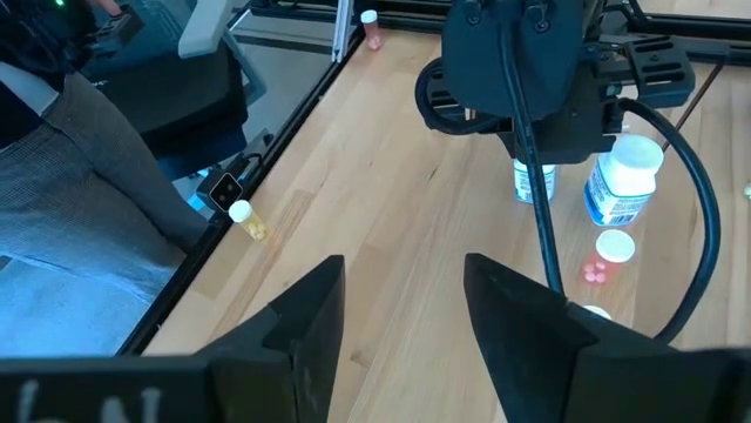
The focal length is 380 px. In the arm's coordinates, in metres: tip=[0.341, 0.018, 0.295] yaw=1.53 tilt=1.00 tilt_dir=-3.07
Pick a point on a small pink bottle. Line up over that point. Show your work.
Small pink bottle: pixel (614, 252)
Spot straight below the gripper: (442, 420)
Error right in the picture ≈ 0.149 m
Error up in the picture ≈ 0.100 m
Picture right, in the arm's axes = (cos(yaw), sin(yaw)) = (cos(1.53), sin(1.53)) = (0.041, 0.999)
Picture up, in the arm's axes = (-sin(yaw), cos(yaw)) = (-0.999, 0.041)
Move = error right * picture right + error up * picture up = 0.149 * (0.041, 0.999) + 0.100 * (-0.999, 0.041) = (-0.094, 0.153) m
Goal = tip + move = (0.341, 0.018) + (-0.094, 0.153) = (0.247, 0.171) m
Distance to move = sqrt((-0.094)^2 + 0.153^2) = 0.180 m
Already lined up (within 0.02 m)? 0.180 >= 0.02, so no
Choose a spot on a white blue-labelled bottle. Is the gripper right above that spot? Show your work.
White blue-labelled bottle: pixel (622, 186)
Spot straight below the gripper: (442, 420)
Error right in the picture ≈ 0.175 m
Error up in the picture ≈ 0.159 m
Picture right, in the arm's axes = (cos(yaw), sin(yaw)) = (cos(1.53), sin(1.53)) = (0.041, 0.999)
Picture up, in the arm's axes = (-sin(yaw), cos(yaw)) = (-0.999, 0.041)
Move = error right * picture right + error up * picture up = 0.175 * (0.041, 0.999) + 0.159 * (-0.999, 0.041) = (-0.152, 0.181) m
Goal = tip + move = (0.341, 0.018) + (-0.152, 0.181) = (0.189, 0.199) m
Distance to move = sqrt((-0.152)^2 + 0.181^2) = 0.236 m
Lined up (within 0.02 m)? 0.236 >= 0.02, so no
